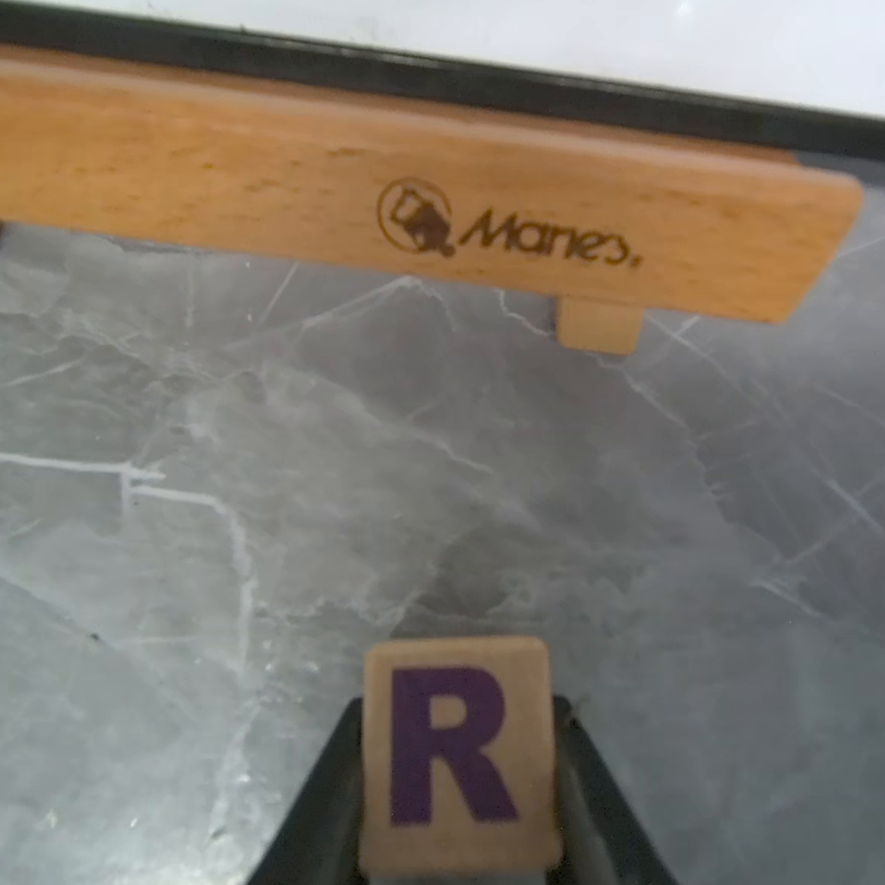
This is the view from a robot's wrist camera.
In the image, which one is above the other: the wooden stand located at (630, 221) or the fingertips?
the wooden stand located at (630, 221)
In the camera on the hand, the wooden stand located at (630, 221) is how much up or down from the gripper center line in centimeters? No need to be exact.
up: 8 cm
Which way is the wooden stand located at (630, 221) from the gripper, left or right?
right
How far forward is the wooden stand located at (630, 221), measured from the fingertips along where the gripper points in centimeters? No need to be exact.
1 cm
